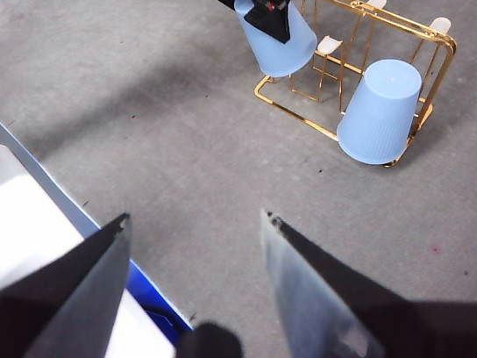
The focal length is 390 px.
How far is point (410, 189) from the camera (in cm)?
50.4
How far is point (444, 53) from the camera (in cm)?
60.7
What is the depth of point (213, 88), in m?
0.641
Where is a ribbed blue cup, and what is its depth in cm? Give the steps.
Position in the image: (373, 132)
Edge pixels: (360, 160), (407, 63)
Apparent size = √((407 − 360)² + (160 − 63)²) = 108 px
Actual size ≈ 12.5 cm
Depth = focal length × actual size ÷ apparent size = 390 × 12.5 ÷ 108 = 45.1 cm
